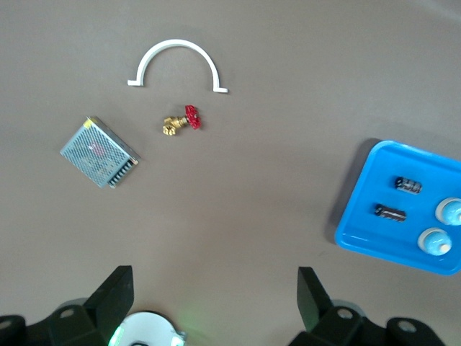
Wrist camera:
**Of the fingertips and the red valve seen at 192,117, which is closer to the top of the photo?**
the red valve seen at 192,117

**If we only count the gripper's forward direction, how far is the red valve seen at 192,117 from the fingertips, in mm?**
406 millimetres

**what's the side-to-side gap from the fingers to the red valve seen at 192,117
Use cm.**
left by 7.0 centimetres

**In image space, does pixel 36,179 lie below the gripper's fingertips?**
no

